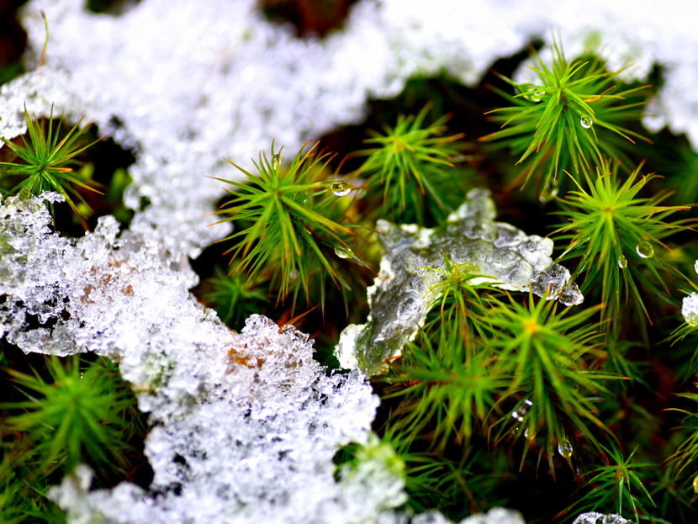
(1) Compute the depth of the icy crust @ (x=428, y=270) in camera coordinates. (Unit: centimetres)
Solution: 8.8
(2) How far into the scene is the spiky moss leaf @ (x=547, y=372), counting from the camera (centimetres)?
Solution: 7.7
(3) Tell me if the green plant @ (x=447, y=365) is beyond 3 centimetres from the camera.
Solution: yes
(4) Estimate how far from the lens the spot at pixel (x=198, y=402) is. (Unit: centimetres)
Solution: 8.1
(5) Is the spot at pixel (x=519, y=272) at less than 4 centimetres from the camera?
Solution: no
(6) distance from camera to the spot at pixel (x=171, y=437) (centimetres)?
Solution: 7.8
